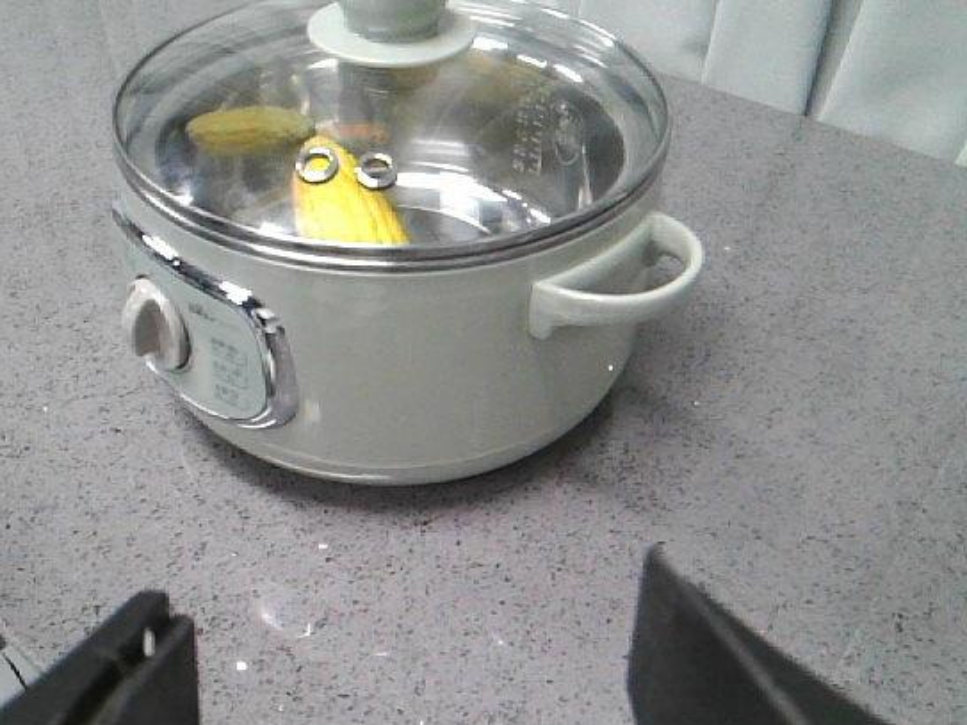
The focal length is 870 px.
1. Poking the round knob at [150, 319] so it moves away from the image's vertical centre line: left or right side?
Right.
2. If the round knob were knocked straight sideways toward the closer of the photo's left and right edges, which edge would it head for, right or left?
Left.
